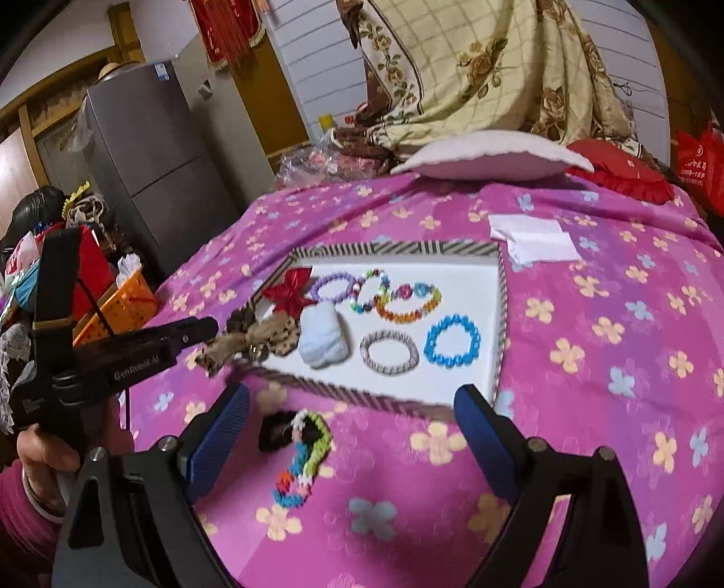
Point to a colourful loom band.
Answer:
(300, 457)

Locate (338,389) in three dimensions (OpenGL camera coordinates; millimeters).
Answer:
(-10, -70, -236)

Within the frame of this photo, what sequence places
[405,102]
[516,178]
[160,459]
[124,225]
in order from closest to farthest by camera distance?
1. [160,459]
2. [516,178]
3. [405,102]
4. [124,225]

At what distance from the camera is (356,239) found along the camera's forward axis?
1.662ft

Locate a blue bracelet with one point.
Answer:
[452,339]

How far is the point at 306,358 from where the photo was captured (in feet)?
0.937

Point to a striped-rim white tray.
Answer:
[500, 316]

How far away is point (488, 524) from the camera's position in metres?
0.135

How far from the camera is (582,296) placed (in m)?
0.247

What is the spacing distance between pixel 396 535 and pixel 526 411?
14.6 centimetres

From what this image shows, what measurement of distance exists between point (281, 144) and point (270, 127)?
130 mm

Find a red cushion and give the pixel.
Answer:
(620, 174)

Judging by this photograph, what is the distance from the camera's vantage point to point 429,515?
15.8cm

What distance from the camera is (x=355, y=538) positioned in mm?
159

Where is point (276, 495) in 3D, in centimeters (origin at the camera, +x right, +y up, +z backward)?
(-6.3, -16.2, -19.6)

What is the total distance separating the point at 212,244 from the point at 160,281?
2.460ft

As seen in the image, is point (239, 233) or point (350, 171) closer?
point (239, 233)

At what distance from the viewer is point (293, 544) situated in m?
0.163

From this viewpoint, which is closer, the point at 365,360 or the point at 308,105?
the point at 365,360

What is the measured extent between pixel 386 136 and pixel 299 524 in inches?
40.67

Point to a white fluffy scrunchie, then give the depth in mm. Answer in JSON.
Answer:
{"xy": [324, 339], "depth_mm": 279}

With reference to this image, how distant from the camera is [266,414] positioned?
27.5 centimetres

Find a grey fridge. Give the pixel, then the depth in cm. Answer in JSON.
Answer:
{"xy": [150, 163], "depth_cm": 96.2}
